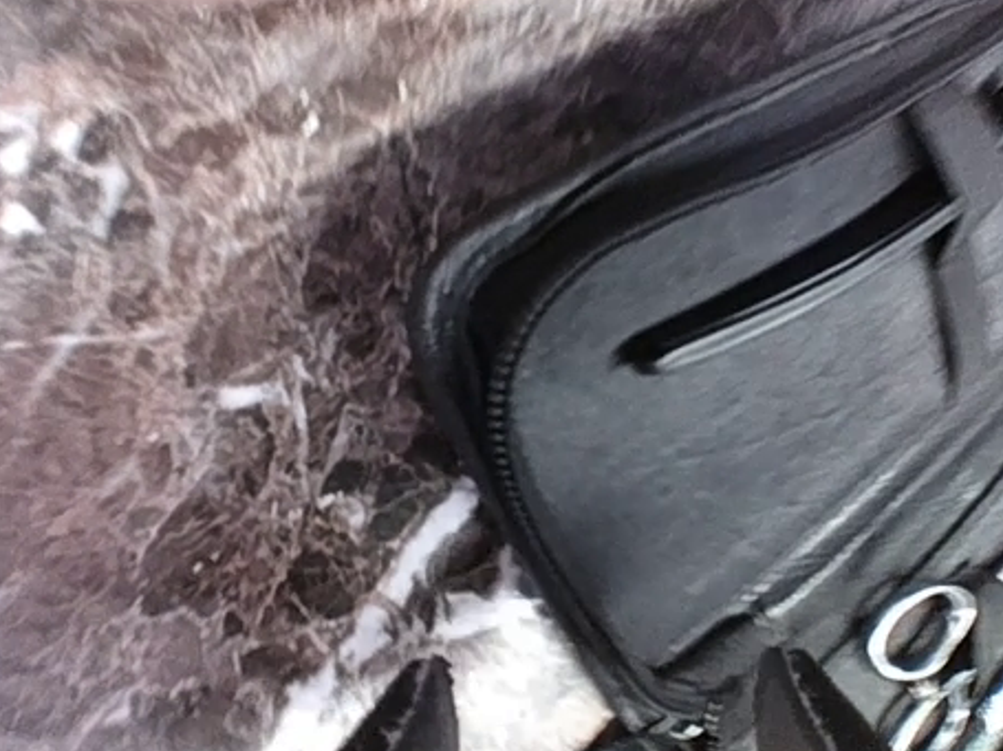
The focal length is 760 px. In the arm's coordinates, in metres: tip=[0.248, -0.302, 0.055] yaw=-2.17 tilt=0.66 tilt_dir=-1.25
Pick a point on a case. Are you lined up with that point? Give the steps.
Case: at (788, 399)
Where the gripper would land if lowered vertically: (515, 609)
Offset right in the image ≈ 0.045 m
Offset up in the image ≈ 0.038 m
Image right, in the arm's axes = (cos(yaw), sin(yaw)) = (cos(-2.17), sin(-2.17)) = (-0.564, -0.826)
Image up, in the arm's axes = (-sin(yaw), cos(yaw)) = (0.826, -0.564)
Move = offset right * image right + offset up * image up = 0.045 * (-0.564, -0.826) + 0.038 * (0.826, -0.564) = (0.006, -0.059) m
Target = tip + move = (0.248, -0.302) + (0.006, -0.059) = (0.254, -0.361) m
Distance to move = sqrt(0.006^2 + (-0.059)^2) = 0.059 m
Lined up (within 0.02 m)? 0.059 >= 0.02, so no
